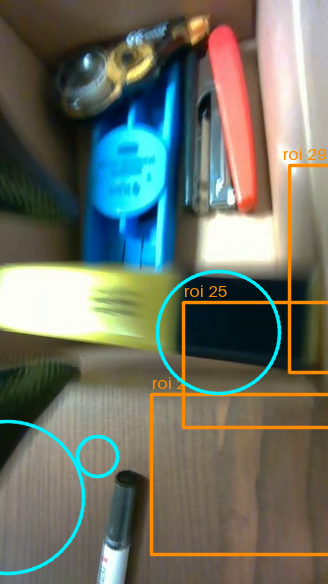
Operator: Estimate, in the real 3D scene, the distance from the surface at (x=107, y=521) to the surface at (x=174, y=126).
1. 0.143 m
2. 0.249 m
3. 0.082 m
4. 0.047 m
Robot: 2. 0.249 m
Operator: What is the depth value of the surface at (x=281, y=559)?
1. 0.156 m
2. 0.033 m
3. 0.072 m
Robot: 1. 0.156 m
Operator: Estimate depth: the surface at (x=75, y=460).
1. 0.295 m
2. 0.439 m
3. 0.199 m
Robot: 3. 0.199 m
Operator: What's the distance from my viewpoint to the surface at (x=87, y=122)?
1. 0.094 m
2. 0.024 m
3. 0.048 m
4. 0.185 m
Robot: 4. 0.185 m
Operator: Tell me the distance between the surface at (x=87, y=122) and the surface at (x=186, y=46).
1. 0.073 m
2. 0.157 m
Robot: 1. 0.073 m
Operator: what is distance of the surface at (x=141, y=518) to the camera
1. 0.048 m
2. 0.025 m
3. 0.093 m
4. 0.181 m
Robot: 4. 0.181 m
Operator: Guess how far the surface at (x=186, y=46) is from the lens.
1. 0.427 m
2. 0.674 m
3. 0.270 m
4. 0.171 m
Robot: 4. 0.171 m
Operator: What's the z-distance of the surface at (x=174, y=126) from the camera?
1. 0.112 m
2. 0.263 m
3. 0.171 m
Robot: 3. 0.171 m
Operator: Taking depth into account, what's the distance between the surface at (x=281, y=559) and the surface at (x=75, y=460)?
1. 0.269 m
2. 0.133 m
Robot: 2. 0.133 m
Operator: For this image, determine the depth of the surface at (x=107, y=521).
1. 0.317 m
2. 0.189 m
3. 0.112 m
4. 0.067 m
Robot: 2. 0.189 m
